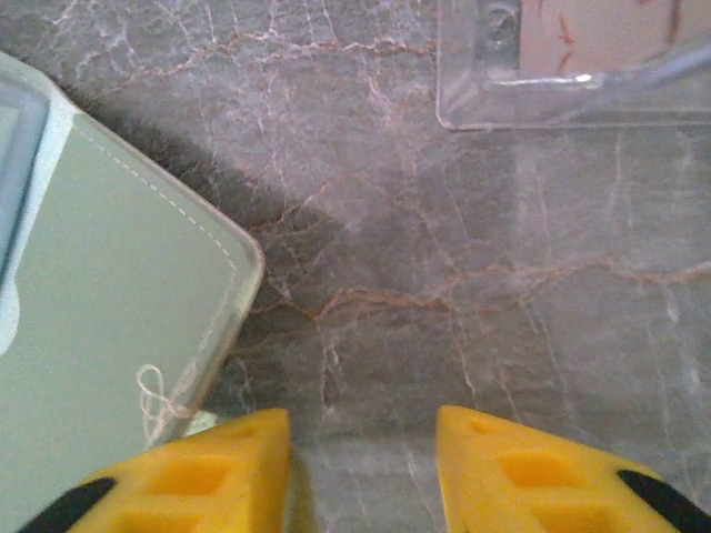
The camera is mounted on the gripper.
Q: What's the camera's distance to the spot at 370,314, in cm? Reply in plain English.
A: The spot at 370,314 appears at a camera distance of 10.0 centimetres.
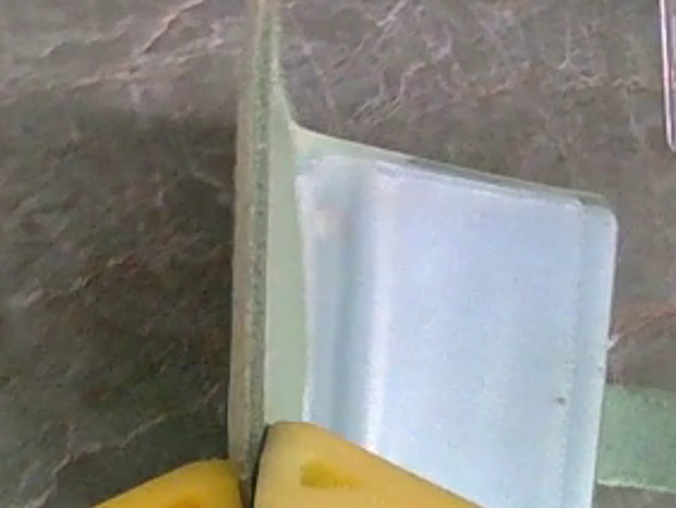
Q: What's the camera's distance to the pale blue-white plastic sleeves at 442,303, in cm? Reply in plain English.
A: The pale blue-white plastic sleeves at 442,303 appears at a camera distance of 17.8 centimetres.
